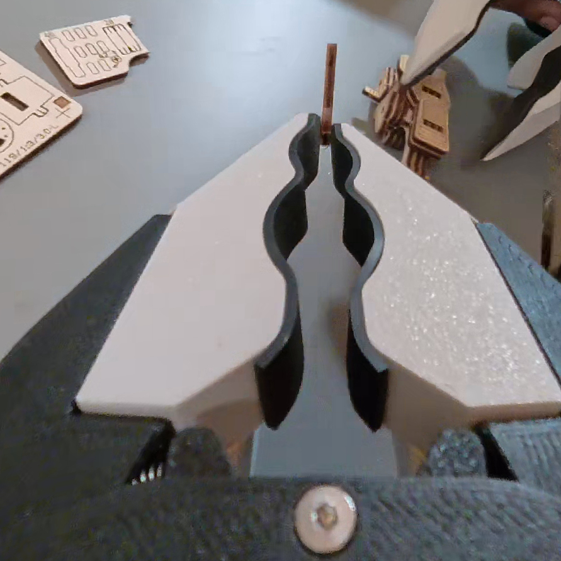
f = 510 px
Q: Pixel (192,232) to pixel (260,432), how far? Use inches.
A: 3.5 inches.
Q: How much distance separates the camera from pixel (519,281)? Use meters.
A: 0.081 meters.
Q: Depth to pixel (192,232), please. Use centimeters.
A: 9.5 centimeters.
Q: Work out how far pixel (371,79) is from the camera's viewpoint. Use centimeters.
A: 24.2 centimeters.
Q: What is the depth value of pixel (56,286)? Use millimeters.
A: 162 millimeters.
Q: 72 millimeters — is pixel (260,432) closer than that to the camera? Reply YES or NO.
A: NO.
